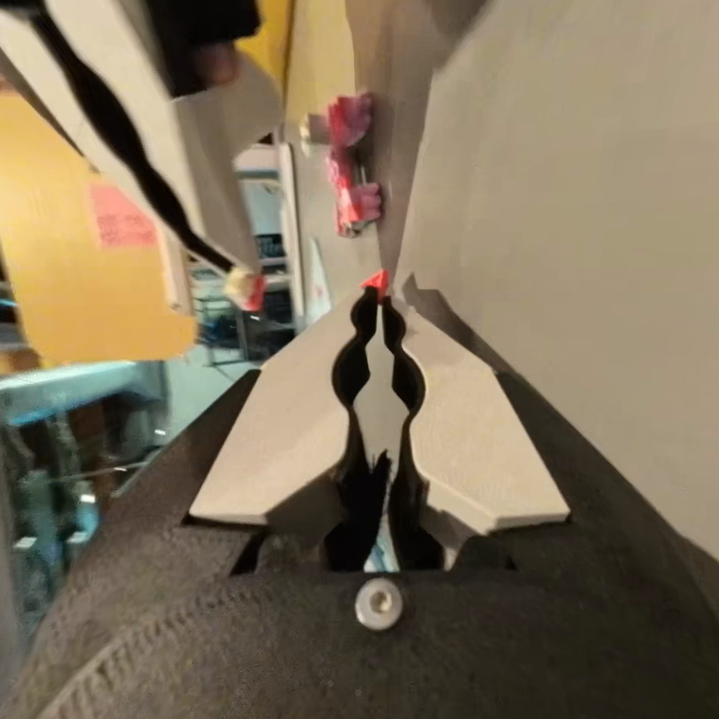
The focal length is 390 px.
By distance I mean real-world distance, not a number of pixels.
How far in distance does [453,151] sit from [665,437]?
0.094 m

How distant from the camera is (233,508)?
6.8 cm

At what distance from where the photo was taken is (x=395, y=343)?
12.8 centimetres

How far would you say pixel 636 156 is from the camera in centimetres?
5.9

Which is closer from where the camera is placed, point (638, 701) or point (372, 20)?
point (638, 701)

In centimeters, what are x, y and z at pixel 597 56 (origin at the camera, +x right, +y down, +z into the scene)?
(4.2, -5.3, 6.3)

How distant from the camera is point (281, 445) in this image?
0.079 meters

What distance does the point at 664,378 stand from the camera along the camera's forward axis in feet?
0.195

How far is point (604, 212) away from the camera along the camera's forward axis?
6.6 centimetres

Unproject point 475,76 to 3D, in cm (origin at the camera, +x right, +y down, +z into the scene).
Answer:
(3.1, -7.5, 9.7)

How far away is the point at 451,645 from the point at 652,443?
4.6cm

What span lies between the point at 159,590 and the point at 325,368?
53mm

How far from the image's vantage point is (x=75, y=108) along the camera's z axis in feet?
0.422

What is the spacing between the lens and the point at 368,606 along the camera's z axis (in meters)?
0.052

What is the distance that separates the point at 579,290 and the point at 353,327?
0.194ft

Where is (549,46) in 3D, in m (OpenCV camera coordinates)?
(0.038, -0.063, 0.072)

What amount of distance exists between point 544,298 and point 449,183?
5.5 cm

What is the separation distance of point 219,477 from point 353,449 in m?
0.025

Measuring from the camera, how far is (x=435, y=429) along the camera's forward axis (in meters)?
0.081
